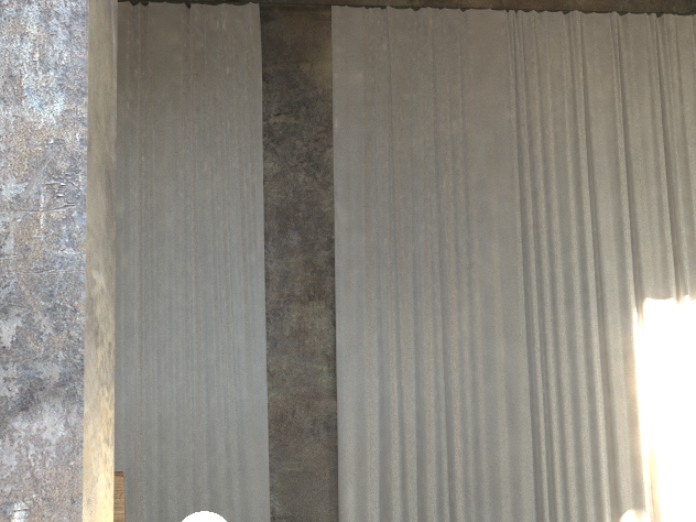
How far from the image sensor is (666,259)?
43.2 ft

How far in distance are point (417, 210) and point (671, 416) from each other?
4.39 m

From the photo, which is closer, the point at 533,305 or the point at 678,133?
the point at 533,305

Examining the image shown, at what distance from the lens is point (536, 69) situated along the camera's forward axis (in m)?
14.0

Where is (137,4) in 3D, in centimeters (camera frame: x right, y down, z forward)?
(-282, -340, 1408)

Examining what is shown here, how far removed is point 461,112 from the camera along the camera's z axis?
13.8 meters

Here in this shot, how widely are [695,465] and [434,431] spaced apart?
3.53m

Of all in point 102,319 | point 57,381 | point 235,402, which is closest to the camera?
point 57,381

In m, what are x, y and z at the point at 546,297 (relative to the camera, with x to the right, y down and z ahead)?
(2.67, 0.49, 12.94)

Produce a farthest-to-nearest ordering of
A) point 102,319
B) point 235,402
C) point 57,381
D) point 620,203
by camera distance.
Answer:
1. point 620,203
2. point 235,402
3. point 102,319
4. point 57,381

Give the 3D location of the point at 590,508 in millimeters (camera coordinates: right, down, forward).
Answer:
(3155, 3191, 12109)

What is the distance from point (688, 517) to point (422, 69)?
278 inches

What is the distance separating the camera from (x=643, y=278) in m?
13.1

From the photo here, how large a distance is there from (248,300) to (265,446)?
6.37ft

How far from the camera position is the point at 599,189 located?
13.5 metres

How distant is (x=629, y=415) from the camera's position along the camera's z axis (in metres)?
12.5

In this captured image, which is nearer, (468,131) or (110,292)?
(110,292)

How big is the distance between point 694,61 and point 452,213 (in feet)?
14.0

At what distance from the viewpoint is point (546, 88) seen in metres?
13.9

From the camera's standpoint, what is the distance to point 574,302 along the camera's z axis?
12.9 metres

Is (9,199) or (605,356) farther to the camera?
(605,356)

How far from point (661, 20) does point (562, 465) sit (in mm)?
6667

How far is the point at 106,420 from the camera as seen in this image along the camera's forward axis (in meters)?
4.36
